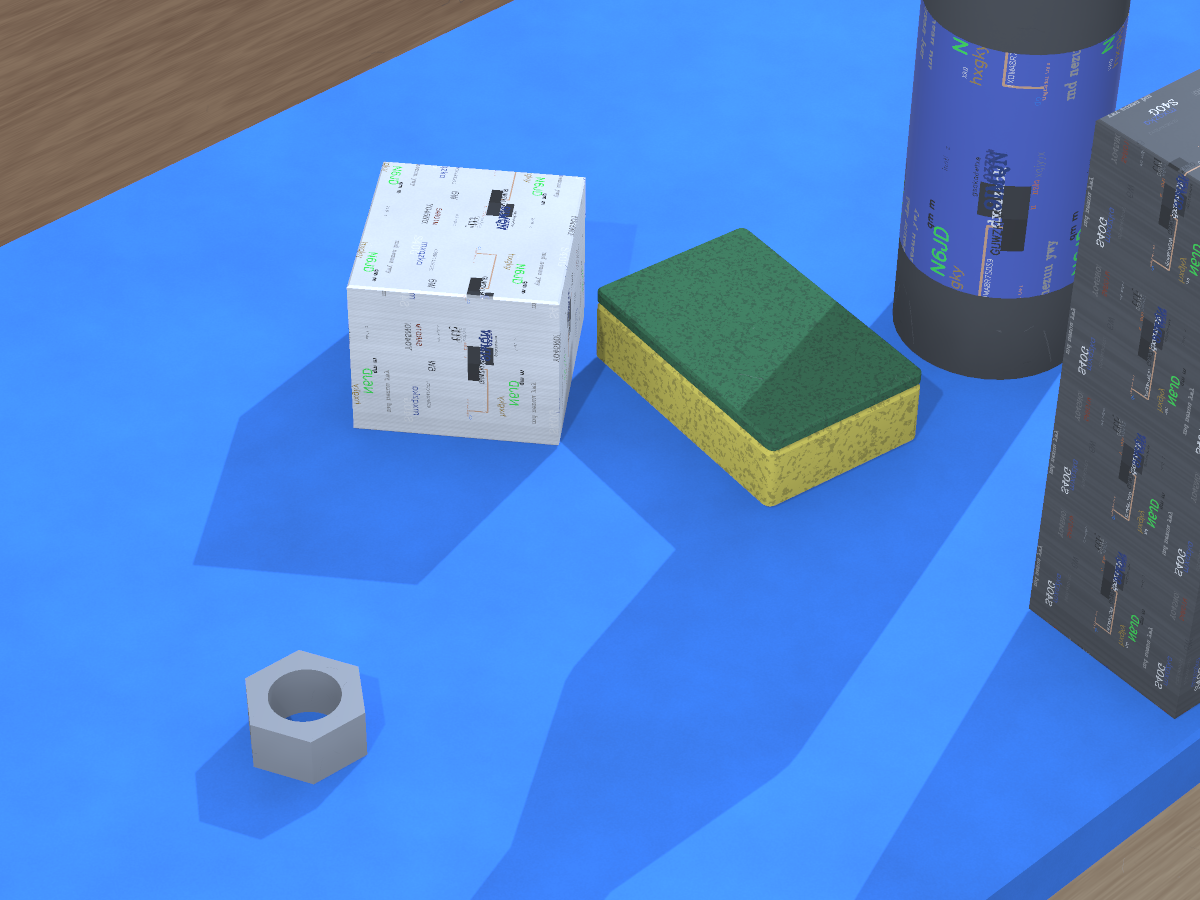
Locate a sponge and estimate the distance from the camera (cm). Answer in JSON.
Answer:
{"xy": [757, 365], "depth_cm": 118.0}

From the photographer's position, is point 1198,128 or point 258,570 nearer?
point 1198,128

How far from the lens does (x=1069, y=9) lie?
3.677 feet

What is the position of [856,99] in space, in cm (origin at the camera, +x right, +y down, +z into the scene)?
(11.1, -15.2, 137.5)

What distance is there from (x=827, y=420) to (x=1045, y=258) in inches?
4.34

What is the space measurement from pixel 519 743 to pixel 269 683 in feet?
0.286

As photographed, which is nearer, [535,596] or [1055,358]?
[535,596]

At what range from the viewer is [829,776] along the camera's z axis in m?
1.067

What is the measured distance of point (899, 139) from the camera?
4.436 ft

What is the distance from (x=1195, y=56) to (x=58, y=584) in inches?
22.68

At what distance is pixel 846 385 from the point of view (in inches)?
46.14

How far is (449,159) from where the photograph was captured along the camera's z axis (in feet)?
4.386

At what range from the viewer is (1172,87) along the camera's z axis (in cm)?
100.6

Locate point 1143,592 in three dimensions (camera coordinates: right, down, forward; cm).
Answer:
(18.4, 4.8, 107.3)

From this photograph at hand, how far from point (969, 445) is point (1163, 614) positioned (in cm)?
15.0

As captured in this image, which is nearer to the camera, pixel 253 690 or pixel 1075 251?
pixel 253 690

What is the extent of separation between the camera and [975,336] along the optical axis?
121.7cm

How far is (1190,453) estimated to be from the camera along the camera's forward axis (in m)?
1.023

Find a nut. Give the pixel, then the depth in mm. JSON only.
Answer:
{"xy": [310, 739], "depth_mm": 1049}
